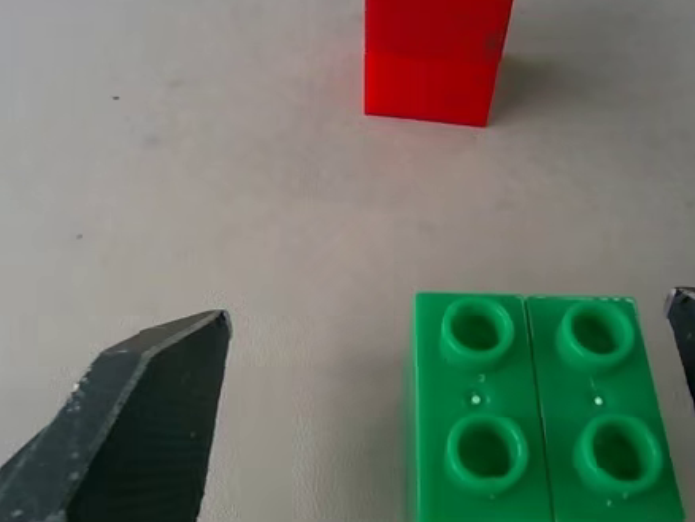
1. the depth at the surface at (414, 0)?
13.2 centimeters
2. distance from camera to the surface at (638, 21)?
17.0 centimeters
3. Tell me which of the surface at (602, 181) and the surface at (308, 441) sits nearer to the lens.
the surface at (308, 441)
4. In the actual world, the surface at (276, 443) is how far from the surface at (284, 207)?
5.3 centimeters
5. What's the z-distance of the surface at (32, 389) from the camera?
11.5 centimeters
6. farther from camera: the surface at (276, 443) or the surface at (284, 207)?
the surface at (284, 207)
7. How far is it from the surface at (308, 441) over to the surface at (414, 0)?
9.1 centimeters
